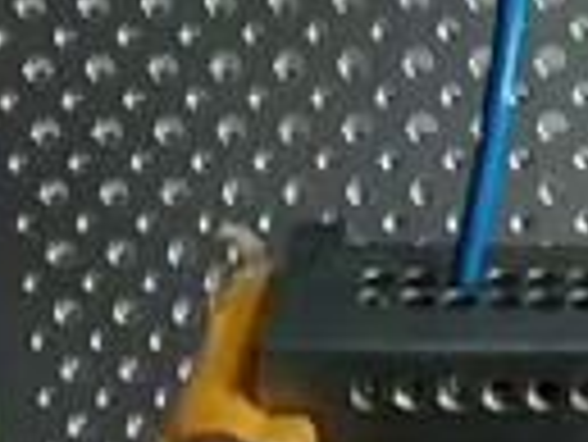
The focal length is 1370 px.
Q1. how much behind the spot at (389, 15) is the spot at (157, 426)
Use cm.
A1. Around 6.2 centimeters.

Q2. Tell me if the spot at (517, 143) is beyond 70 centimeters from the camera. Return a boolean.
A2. False

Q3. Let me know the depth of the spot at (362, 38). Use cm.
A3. Around 41.1 centimeters.

